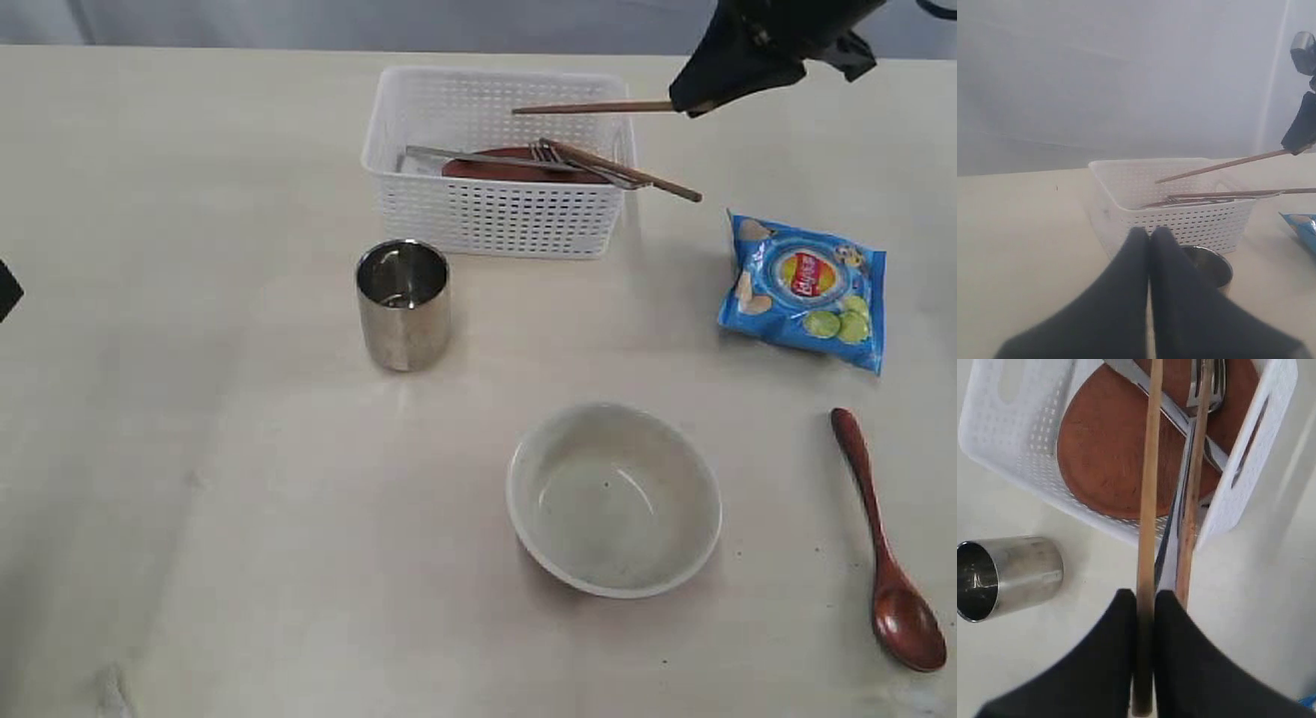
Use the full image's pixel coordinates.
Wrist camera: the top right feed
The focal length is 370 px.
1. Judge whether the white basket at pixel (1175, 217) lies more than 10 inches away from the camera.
yes
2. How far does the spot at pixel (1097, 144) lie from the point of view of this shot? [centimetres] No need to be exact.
96
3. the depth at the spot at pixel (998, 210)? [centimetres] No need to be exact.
56
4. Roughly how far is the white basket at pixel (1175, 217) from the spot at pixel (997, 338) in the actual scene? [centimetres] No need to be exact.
23
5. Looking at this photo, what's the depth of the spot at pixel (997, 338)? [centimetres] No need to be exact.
36
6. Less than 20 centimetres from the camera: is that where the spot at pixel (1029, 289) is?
no
